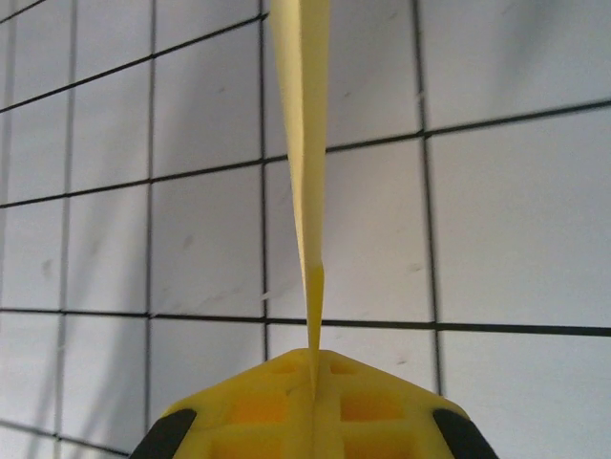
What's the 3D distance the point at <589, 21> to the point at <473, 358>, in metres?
0.166 m

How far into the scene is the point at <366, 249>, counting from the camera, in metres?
0.209 m

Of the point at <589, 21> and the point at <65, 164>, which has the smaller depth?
the point at <589, 21>

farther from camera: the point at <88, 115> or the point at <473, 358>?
the point at <88, 115>

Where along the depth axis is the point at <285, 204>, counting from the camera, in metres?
0.234 m

